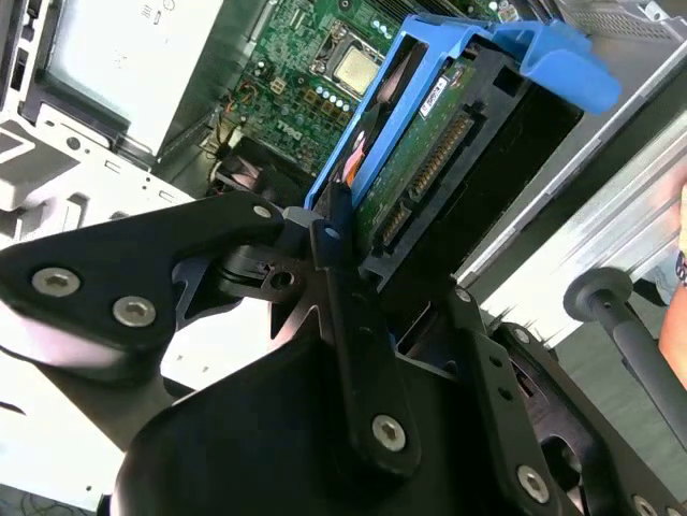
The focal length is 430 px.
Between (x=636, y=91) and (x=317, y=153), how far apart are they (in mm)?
268

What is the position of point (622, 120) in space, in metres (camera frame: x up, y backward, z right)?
(0.083, -0.259, 0.172)

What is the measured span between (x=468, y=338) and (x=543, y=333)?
53.5 cm

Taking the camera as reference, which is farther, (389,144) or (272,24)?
(272,24)

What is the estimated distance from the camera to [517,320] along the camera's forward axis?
1.830 feet

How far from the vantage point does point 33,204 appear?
1.561 feet

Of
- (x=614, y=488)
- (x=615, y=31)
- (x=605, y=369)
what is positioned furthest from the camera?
(x=605, y=369)

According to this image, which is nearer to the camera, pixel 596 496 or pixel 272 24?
pixel 596 496

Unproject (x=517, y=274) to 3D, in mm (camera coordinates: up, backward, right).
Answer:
(-24, -522, 216)

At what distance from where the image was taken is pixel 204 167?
357mm

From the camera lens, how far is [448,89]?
0.114 meters

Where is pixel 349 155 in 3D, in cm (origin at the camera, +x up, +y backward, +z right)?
(4.4, -18.8, 0.3)

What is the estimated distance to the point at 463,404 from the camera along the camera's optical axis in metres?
0.087

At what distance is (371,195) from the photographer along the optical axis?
0.139 m

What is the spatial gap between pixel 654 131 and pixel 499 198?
0.217m

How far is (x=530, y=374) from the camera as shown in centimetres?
11.1

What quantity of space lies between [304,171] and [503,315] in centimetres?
33.2

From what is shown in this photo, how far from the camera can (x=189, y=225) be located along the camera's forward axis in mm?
93

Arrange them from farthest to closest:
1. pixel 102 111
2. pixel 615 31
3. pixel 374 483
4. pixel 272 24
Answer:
pixel 272 24 > pixel 615 31 > pixel 102 111 > pixel 374 483

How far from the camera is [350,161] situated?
182 millimetres

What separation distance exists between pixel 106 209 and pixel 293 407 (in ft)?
1.601

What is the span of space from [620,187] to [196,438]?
52.8cm

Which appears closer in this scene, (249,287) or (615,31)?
(249,287)
